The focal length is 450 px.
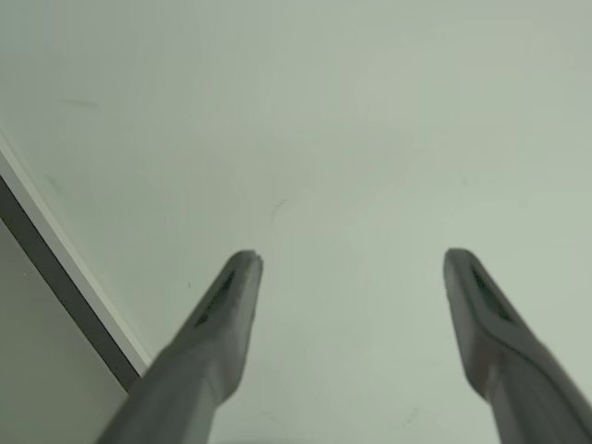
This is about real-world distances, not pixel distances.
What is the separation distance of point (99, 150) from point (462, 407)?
26.07 inches

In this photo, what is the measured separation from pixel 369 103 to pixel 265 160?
145mm

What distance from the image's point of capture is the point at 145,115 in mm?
562

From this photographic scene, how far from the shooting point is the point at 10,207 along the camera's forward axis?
0.627 meters

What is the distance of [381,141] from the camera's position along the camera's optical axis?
0.544 m

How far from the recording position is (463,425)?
725 mm

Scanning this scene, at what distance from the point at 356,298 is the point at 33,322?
448mm

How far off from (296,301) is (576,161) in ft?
1.369

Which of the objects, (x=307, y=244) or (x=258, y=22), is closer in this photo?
(x=258, y=22)

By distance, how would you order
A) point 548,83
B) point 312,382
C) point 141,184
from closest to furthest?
point 548,83 < point 141,184 < point 312,382

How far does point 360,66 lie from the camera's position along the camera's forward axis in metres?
0.511

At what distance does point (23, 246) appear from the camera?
25.68 inches

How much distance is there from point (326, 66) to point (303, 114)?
6.0cm

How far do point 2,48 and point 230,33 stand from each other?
0.269 meters

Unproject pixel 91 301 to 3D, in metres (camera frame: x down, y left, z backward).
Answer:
(0.116, 0.293, -0.678)

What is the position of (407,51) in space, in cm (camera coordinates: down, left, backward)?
(-19.3, -12.7, -49.9)

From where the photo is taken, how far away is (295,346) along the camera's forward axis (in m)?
0.689

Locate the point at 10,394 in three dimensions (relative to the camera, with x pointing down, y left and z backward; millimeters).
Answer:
(215, 354, -580)

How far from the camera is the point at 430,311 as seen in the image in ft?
2.093

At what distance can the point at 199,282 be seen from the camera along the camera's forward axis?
65.5 centimetres

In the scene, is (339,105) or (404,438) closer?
(339,105)

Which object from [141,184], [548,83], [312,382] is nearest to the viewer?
[548,83]

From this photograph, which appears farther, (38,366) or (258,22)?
(38,366)
